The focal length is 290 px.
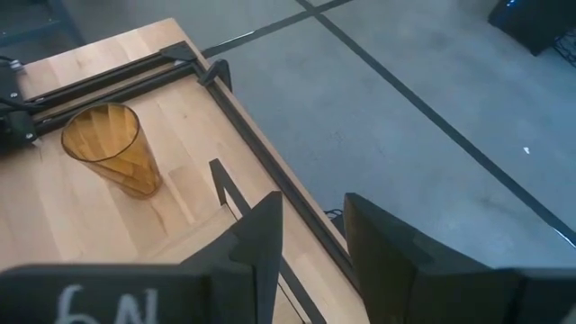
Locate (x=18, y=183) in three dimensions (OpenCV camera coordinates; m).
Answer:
(-0.447, 0.035, 0.479)

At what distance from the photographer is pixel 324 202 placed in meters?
1.418

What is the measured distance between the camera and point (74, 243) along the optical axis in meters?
0.441

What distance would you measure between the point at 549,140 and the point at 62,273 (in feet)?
7.609

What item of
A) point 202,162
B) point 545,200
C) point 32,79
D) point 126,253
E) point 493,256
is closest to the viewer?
point 126,253

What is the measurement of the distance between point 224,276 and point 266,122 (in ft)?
5.221

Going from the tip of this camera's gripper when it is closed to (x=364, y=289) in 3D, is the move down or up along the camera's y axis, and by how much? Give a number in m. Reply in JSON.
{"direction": "down", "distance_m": 0.018}

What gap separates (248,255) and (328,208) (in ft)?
4.506

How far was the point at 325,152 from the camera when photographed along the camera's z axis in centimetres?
156.1

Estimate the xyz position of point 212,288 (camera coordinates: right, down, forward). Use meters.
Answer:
(-0.011, 0.018, 0.041)

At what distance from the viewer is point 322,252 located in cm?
46.5

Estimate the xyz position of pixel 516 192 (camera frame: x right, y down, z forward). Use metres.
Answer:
(1.214, 0.160, 1.539)

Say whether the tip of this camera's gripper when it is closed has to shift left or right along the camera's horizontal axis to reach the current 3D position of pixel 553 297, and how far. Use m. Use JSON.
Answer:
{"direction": "right", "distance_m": 0.022}

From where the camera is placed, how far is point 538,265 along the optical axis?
4.428 feet

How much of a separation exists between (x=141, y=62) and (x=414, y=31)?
2112mm

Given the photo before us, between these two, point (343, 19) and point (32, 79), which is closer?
point (32, 79)

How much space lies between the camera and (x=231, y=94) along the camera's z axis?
606 millimetres

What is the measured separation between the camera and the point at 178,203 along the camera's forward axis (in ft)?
1.600

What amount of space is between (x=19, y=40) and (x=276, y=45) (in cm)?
136.8

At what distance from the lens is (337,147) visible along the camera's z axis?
5.199ft

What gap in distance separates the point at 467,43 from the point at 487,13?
46.9 cm

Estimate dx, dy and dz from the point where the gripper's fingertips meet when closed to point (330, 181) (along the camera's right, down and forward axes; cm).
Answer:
(20.5, 7.8, 137.1)

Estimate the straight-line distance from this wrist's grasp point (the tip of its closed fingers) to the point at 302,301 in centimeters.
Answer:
19.7

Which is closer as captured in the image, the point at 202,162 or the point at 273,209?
the point at 273,209

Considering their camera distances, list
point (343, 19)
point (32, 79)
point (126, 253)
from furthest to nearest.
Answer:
1. point (343, 19)
2. point (32, 79)
3. point (126, 253)

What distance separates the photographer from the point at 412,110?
1.765 meters
